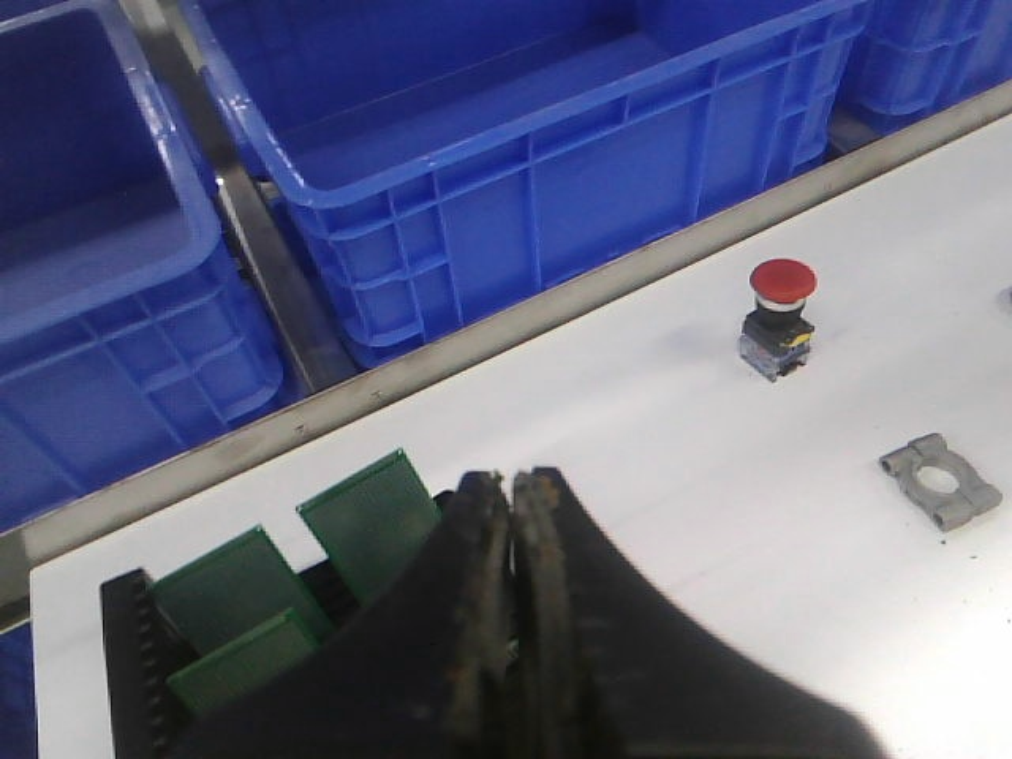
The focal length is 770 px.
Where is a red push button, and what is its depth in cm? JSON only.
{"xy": [781, 280], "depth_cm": 48.1}
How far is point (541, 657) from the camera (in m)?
0.09
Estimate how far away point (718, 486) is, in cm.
47.2
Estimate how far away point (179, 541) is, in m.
0.50
